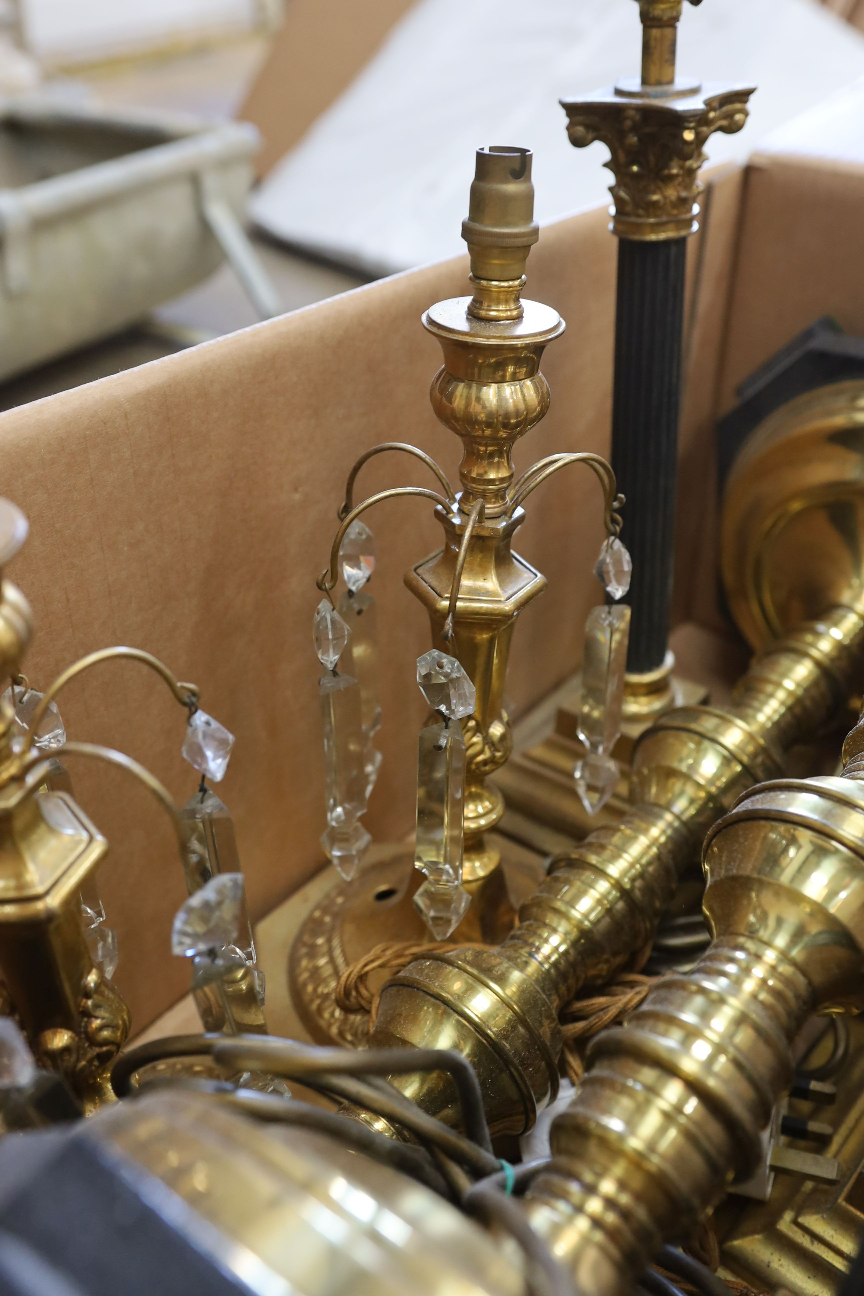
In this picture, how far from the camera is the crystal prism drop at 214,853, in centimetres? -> 64.3 centimetres
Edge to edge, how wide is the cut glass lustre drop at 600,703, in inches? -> 0.7 inches
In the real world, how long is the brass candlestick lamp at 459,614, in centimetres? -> 35.7 centimetres
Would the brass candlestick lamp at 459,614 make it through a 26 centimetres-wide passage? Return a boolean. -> True
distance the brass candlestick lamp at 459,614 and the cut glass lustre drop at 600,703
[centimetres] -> 10.1 centimetres
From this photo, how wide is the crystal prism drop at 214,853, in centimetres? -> 1.8 centimetres
